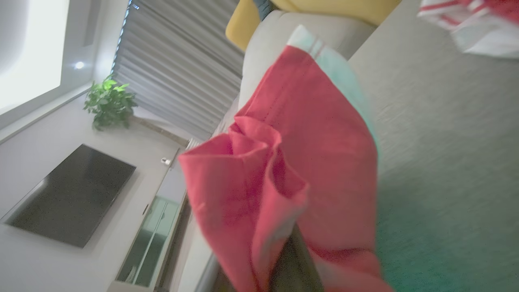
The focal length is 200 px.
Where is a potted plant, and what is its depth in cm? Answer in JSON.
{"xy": [110, 102], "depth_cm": 292.7}
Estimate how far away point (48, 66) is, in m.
2.43
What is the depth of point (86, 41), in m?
2.89
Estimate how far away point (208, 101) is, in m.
3.87
